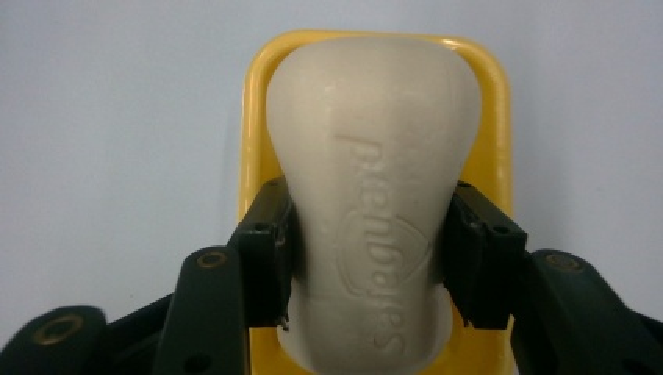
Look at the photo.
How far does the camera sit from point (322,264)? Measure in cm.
That's 7.1 cm.
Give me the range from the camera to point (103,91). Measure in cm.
It's about 14.9 cm away.
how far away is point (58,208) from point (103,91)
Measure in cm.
Roughly 5.4 cm.
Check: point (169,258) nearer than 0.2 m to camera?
Yes
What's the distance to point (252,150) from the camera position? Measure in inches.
Estimated at 4.5 in.
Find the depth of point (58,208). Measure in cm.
The depth is 14.4 cm.
